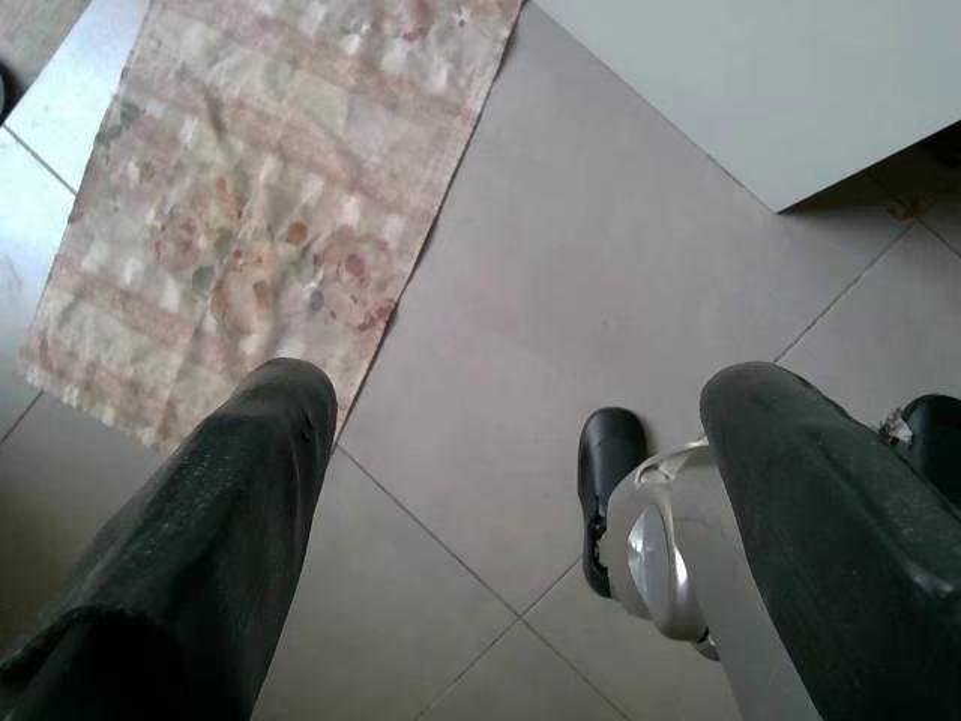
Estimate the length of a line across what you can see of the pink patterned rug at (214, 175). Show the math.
Physical size ≈ 38.3 cm
Edges: (101, 128), (416, 258)
Size in pixels = sqrt((416 - 101)^2 + (258 - 128)^2) = 341 px
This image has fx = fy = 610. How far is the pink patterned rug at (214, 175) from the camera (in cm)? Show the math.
Distance = focal length * physical size / size in pixels = 610 * 38.3 / 341 = 68.5 cm
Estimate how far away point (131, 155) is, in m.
0.67
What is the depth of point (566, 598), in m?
0.66
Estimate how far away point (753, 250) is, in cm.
61.5
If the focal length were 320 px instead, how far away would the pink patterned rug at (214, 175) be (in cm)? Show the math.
Distance = focal length * physical size / size in pixels = 320 * 38.3 / 341 = 35.9 cm
